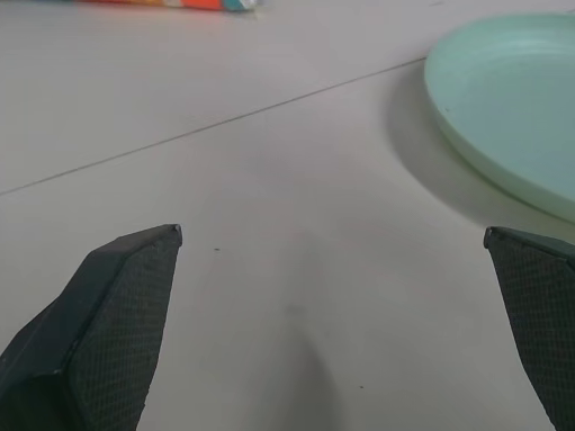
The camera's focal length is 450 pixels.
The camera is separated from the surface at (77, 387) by 59 millimeters.
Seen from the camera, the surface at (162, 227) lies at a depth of 98 millimeters.
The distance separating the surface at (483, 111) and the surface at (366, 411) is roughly 173 millimeters.
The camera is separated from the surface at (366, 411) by 137 millimeters.
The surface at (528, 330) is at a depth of 85 millimeters.
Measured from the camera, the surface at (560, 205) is 174 millimeters away.
